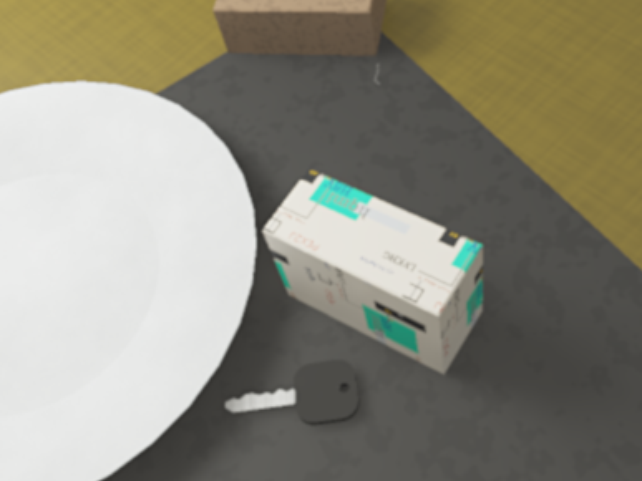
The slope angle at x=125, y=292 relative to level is 0°.
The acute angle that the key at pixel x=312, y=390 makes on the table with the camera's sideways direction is 5°.
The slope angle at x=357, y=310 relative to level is 90°.
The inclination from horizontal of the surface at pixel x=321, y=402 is 0°.
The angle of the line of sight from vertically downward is 33°.
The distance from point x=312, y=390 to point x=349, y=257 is 0.060 metres.
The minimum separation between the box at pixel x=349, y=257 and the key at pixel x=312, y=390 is 0.014 metres.
